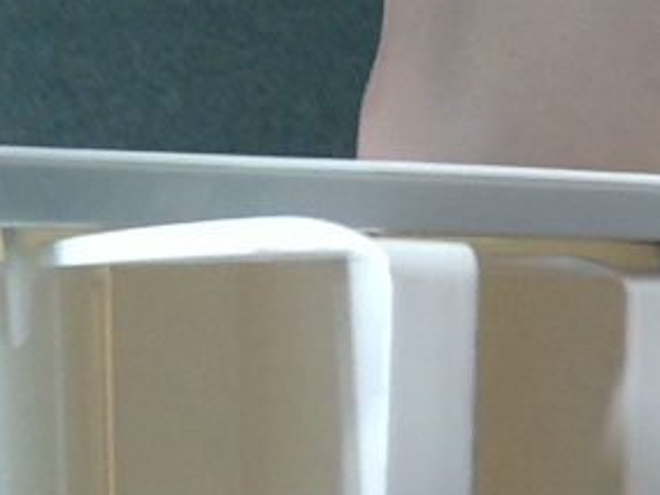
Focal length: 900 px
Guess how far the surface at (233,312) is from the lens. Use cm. 23.3 cm.
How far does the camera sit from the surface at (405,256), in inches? 4.4 in.
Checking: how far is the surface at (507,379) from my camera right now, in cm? 20.5 cm.
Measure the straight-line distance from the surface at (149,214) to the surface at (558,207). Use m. 0.074 m.
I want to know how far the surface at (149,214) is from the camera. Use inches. 6.1 in.
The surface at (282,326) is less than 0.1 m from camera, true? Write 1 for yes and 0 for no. 0
